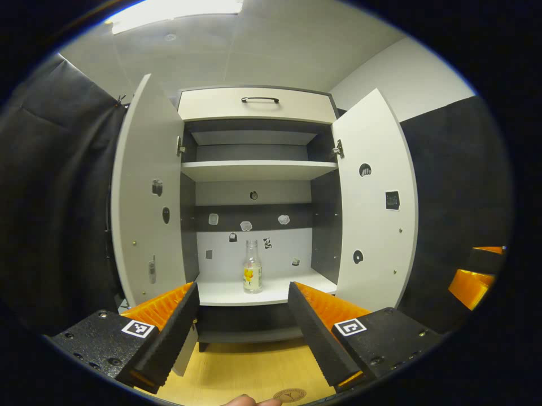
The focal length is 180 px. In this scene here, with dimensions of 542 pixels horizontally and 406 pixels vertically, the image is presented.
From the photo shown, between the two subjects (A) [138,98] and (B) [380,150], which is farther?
(B) [380,150]

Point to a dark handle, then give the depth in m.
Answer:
(261,98), 0.480 m

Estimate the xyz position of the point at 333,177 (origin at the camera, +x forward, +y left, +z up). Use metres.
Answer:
(0.583, -0.213, 0.095)

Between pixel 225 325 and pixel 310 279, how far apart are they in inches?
15.14

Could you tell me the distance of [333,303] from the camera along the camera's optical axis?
10.2 cm

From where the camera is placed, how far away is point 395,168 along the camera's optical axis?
0.305 m

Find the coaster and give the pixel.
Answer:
(288, 395)

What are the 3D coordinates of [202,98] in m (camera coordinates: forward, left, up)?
(0.456, 0.200, 0.381)

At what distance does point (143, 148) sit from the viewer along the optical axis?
0.767ft

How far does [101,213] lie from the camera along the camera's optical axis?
55.1cm

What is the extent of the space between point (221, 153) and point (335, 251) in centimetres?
63.0

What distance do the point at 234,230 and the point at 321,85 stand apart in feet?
7.144

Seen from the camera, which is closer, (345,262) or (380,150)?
(380,150)

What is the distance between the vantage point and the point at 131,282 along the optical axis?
17.4 cm

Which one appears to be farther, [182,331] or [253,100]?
[253,100]

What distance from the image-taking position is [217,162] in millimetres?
486

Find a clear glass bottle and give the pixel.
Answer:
(252, 273)

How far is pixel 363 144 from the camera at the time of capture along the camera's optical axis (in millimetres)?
400

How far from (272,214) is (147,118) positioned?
608mm

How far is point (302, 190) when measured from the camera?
2.577ft
